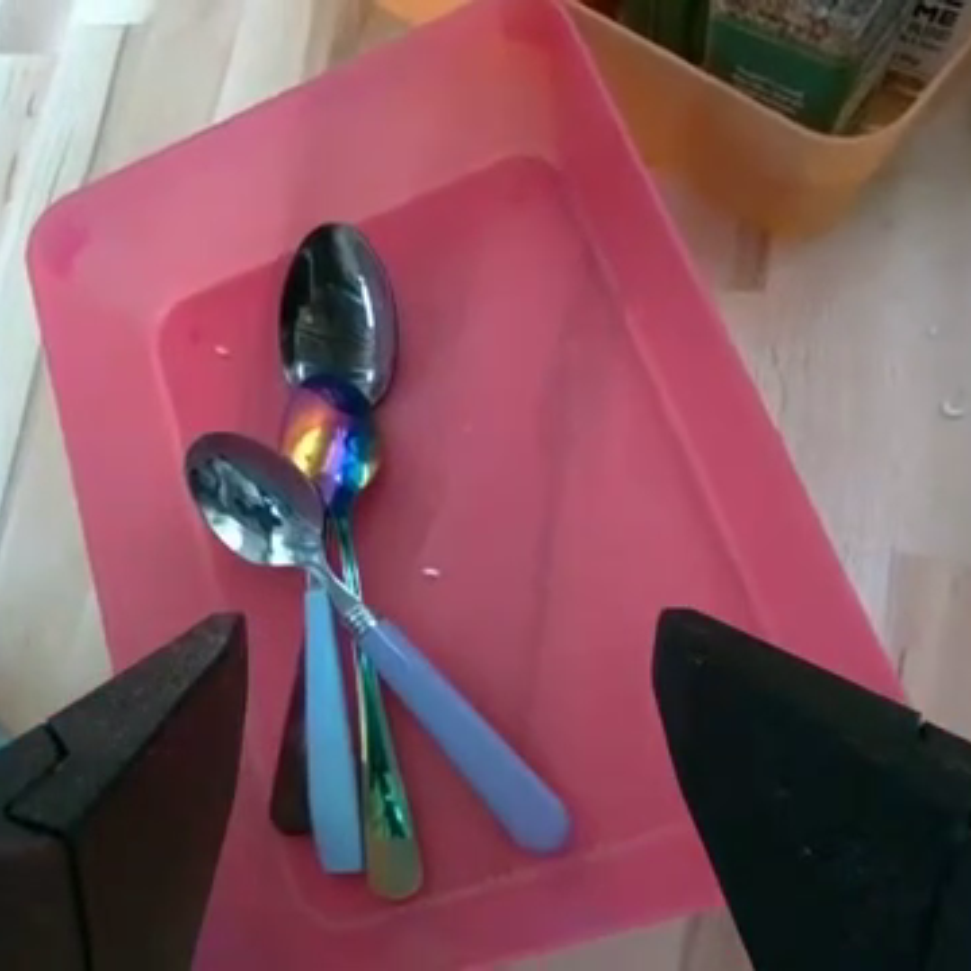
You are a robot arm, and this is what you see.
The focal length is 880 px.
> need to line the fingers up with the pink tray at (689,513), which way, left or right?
Right
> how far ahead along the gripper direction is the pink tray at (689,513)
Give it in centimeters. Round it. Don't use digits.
Sixteen centimetres
